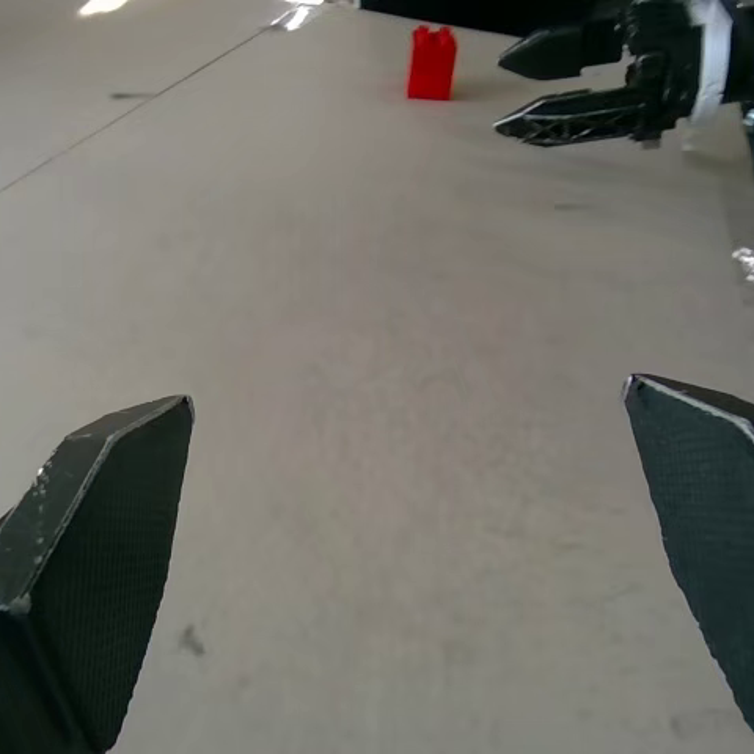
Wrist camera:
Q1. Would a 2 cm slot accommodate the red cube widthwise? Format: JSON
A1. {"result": false}

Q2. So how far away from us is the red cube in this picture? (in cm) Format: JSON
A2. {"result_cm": 40.1}

